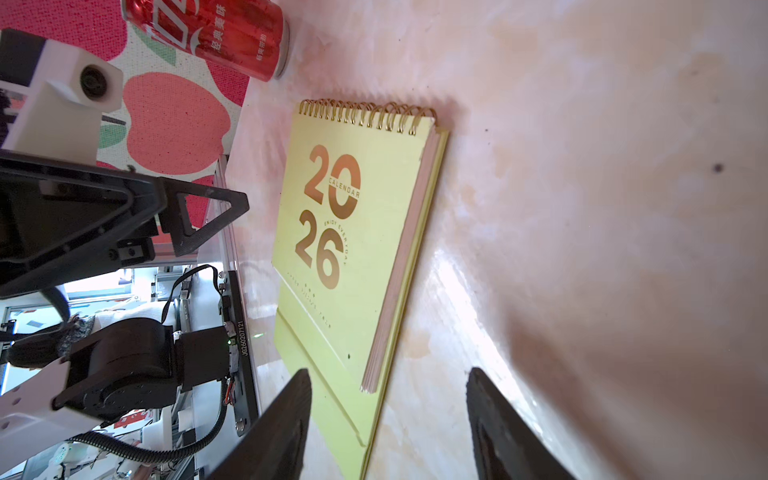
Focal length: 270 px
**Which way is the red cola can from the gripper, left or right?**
left

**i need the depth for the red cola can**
227 millimetres

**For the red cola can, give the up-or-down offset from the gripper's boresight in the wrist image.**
127 millimetres up

